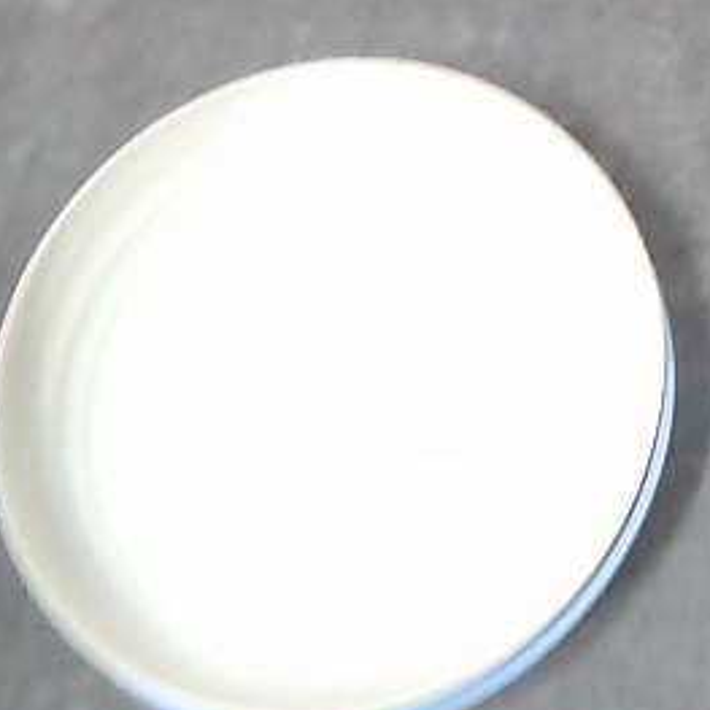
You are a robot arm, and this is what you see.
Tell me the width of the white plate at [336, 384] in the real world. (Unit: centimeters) 21cm
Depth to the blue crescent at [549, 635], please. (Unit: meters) 0.33m
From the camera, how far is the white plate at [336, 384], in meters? 0.38m
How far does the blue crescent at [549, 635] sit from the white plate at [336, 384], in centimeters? 11cm
